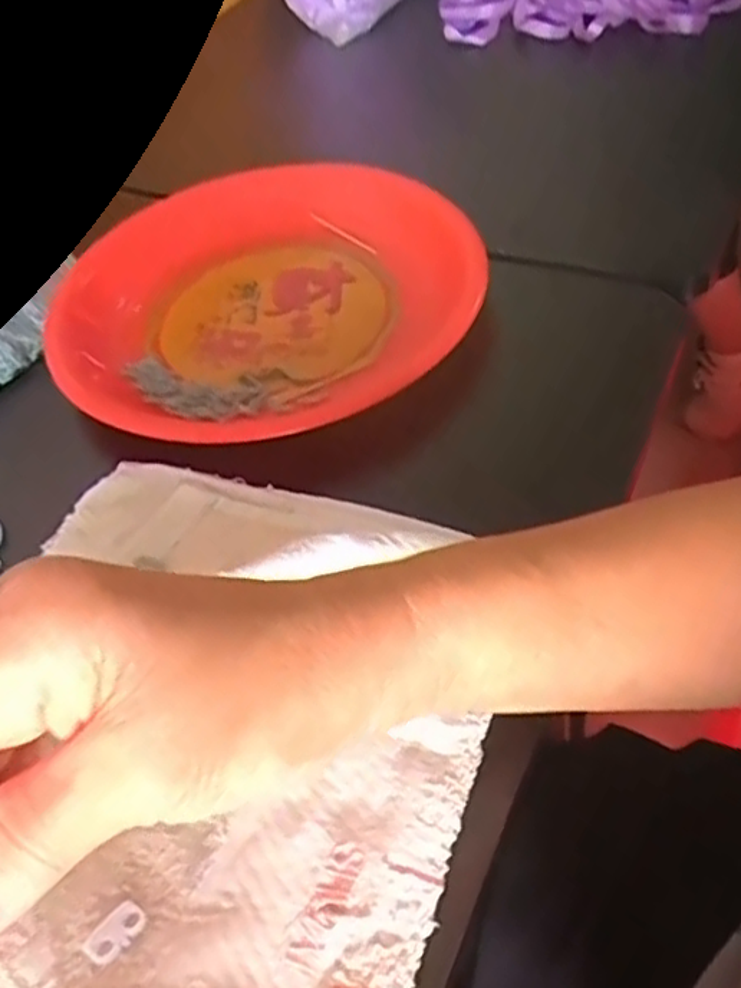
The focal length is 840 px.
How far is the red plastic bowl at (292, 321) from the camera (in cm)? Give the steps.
Edge pixels: (44, 358), (484, 248)
Actual size ≈ 25.2 cm
Apparent size = √((484 − 44)² + (358 − 248)²) = 454 px
Depth = focal length × actual size / apparent size = 840 × 25.2 / 454 = 46.6 cm
